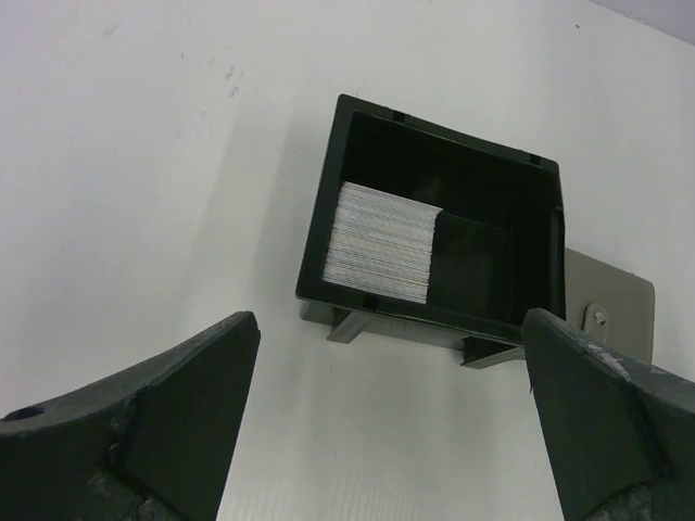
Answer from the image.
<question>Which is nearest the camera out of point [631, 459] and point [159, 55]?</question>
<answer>Point [631, 459]</answer>
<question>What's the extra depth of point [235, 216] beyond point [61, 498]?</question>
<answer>239 mm</answer>
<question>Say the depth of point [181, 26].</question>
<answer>346 mm</answer>
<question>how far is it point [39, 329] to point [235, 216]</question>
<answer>118 mm</answer>
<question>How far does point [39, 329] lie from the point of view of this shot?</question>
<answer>259 mm</answer>
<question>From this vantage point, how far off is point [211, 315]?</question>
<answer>280 mm</answer>
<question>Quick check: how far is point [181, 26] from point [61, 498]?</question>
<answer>352 mm</answer>
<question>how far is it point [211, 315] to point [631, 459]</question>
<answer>239 mm</answer>
